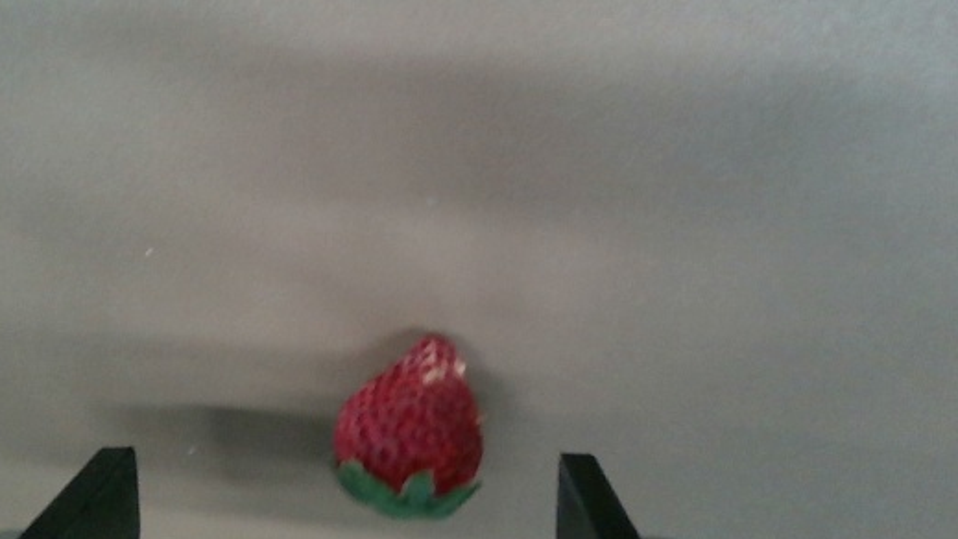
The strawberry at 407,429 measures 3 cm across.
